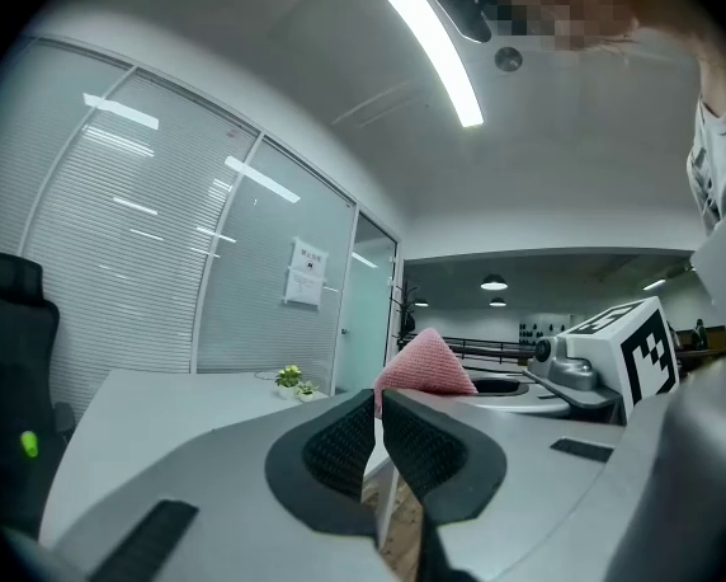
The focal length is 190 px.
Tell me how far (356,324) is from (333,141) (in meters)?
1.834

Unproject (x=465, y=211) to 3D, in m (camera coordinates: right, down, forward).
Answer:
(1.321, -1.050, 2.217)

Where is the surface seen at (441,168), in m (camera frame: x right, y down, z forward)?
(1.048, -1.693, 2.262)

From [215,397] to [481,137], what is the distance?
3.167 metres

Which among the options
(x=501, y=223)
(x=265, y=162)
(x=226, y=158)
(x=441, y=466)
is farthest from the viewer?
(x=501, y=223)

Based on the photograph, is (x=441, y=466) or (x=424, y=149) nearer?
(x=441, y=466)

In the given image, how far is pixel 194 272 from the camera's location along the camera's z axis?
0.845 m

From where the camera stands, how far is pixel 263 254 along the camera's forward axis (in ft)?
3.806

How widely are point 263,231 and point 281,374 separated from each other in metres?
0.880

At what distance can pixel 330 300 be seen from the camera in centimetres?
159.7

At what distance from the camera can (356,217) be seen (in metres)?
1.817

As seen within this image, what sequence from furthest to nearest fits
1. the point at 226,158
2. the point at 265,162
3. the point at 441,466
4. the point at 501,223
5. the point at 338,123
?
the point at 501,223
the point at 338,123
the point at 265,162
the point at 226,158
the point at 441,466

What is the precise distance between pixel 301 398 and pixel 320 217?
51.43 inches

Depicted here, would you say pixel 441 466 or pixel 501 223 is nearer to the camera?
pixel 441 466

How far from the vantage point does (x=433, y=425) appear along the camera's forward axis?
0.064m

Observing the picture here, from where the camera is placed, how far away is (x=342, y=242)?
5.576 feet

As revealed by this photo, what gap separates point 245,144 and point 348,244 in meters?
1.139

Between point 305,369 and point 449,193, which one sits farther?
point 449,193

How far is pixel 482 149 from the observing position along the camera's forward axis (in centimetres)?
180.2

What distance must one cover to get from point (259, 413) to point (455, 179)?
3.207m

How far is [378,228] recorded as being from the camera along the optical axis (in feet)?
7.254

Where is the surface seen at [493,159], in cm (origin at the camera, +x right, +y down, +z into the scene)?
(163.3, -170.4, 187.7)

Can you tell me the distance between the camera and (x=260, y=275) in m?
1.149
